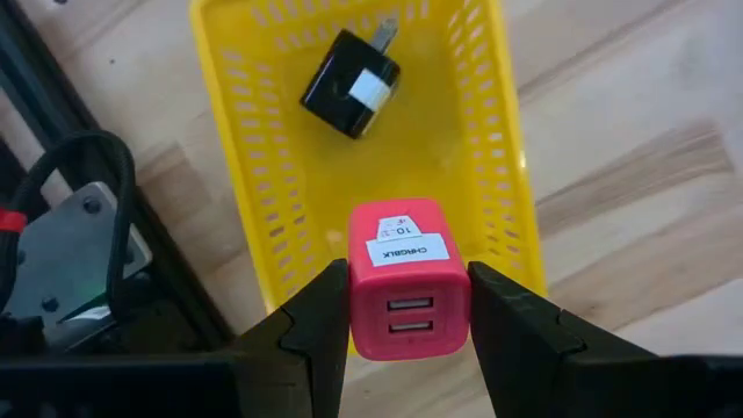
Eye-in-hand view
The distance between the lens and the yellow bin is 0.192 m.
The real-world length of the pink-red USB charger block comes to approximately 0.050 m.
The true width of the pink-red USB charger block is 0.029 m.
Comparing the pink-red USB charger block with the small black cube charger, the nearer to the camera is the pink-red USB charger block.
